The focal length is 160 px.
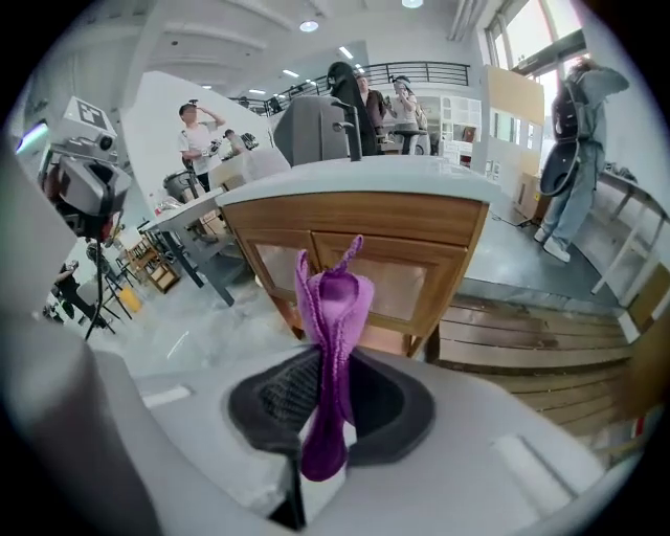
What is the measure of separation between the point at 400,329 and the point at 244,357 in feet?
2.935

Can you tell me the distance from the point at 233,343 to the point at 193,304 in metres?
0.817

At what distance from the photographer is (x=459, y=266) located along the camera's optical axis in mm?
237

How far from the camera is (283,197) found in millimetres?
300

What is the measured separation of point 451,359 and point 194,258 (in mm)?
1485

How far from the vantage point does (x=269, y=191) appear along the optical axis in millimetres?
301

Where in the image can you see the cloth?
(336, 297)

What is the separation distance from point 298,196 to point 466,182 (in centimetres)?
27.6

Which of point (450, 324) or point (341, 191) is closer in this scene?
point (341, 191)

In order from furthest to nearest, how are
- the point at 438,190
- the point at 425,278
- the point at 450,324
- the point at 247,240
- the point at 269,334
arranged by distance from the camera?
the point at 269,334 → the point at 450,324 → the point at 247,240 → the point at 425,278 → the point at 438,190

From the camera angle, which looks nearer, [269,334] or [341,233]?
[341,233]

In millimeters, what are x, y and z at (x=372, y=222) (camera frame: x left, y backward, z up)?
(-61, -260, 76)

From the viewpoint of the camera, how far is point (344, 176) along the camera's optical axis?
0.229 m

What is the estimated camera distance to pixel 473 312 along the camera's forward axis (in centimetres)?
60.7

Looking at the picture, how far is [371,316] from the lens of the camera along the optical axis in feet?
1.431

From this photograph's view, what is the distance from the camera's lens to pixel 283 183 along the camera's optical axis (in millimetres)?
280

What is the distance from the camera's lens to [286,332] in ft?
2.974

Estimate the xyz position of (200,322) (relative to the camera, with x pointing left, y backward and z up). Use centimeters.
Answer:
(111.2, -101.8, -46.0)
